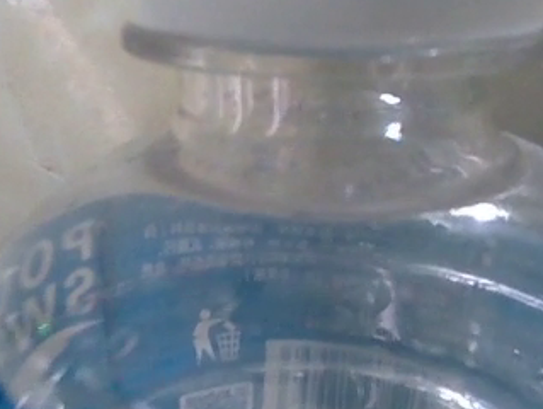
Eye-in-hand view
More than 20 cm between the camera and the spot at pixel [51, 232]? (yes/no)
no

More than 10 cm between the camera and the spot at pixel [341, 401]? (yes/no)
no

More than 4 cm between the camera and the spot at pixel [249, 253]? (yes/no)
yes

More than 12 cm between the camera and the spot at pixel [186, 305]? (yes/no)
no

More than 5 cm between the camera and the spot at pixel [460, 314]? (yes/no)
yes

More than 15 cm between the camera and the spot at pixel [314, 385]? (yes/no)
no

